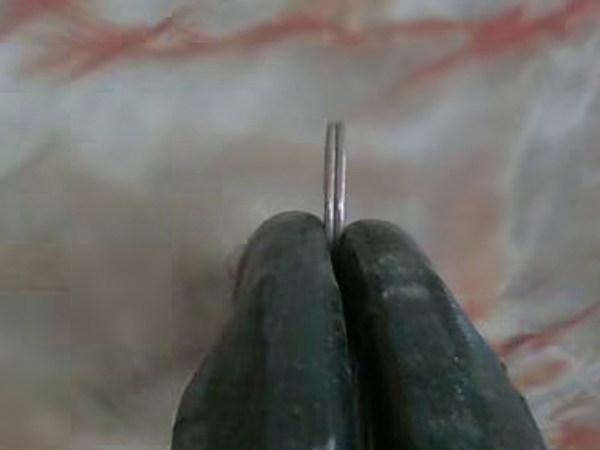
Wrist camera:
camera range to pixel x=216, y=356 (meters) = 0.067
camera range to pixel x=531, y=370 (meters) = 0.287
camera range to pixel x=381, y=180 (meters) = 0.182
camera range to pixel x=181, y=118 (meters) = 0.146
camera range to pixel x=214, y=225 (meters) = 0.167
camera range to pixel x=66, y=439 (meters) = 0.198
